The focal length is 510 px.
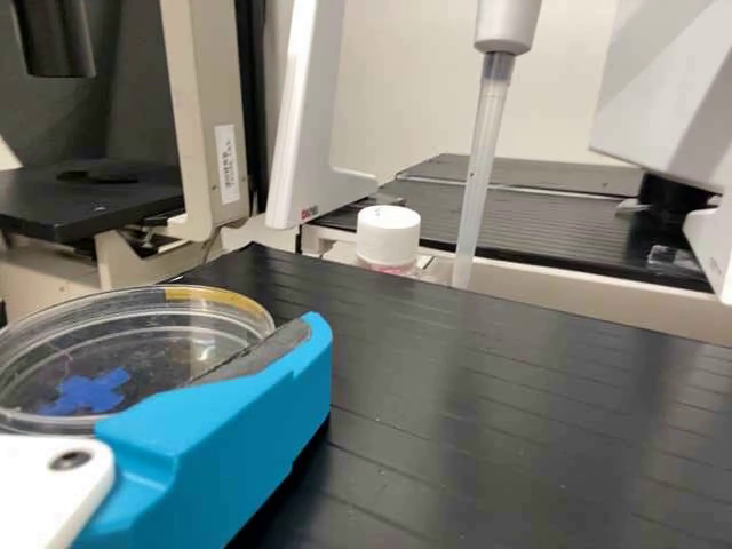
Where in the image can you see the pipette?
(483, 172)

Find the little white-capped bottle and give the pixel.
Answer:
[389,238]

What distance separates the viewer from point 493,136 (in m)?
0.244

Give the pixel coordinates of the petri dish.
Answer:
[138, 332]

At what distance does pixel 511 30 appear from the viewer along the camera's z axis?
224 mm

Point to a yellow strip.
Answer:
(212,297)

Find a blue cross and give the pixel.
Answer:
(90,391)
